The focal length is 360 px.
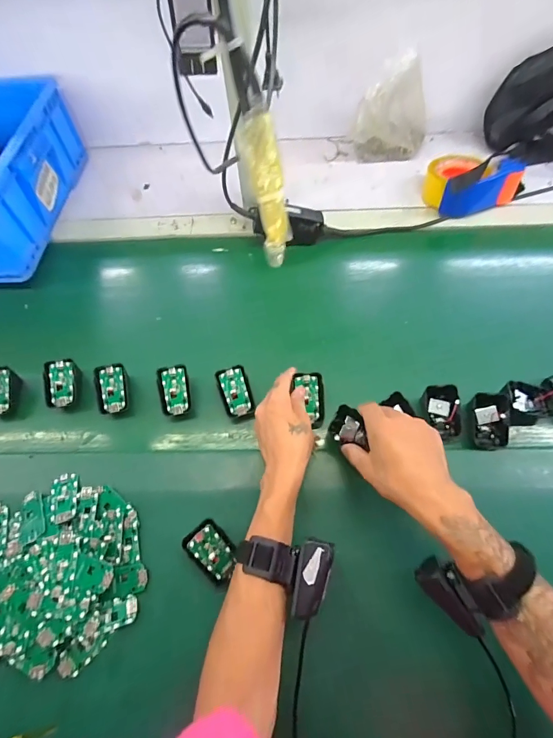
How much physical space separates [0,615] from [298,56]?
1.086 metres

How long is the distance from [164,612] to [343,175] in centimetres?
79.5

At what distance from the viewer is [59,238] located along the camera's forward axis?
68.3 centimetres

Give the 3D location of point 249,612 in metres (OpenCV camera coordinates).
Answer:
(-0.025, 0.226, 0.340)

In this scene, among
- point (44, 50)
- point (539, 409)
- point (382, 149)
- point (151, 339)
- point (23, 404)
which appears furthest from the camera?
point (44, 50)

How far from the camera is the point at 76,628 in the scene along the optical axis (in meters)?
0.396

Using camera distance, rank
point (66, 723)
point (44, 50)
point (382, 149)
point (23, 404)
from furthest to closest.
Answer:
point (44, 50)
point (382, 149)
point (23, 404)
point (66, 723)

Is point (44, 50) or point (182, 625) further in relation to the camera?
point (44, 50)

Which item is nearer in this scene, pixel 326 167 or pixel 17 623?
pixel 17 623

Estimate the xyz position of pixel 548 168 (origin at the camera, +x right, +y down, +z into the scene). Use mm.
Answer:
(536, -395, 717)

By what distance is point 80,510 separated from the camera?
0.454 m

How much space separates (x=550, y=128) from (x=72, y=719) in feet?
3.980

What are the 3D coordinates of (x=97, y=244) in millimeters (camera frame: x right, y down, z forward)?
(-335, -232, 683)

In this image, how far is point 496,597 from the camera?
1.023 ft

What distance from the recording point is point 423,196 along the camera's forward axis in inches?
26.82

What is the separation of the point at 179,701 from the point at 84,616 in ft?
0.438

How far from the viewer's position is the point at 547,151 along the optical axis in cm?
77.3

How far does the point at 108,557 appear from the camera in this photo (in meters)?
0.426

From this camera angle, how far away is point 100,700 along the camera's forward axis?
15.30 inches

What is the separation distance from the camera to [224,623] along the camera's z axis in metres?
0.334

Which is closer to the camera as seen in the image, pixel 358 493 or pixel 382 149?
pixel 358 493

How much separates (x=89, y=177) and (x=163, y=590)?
804mm

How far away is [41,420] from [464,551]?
0.563 meters
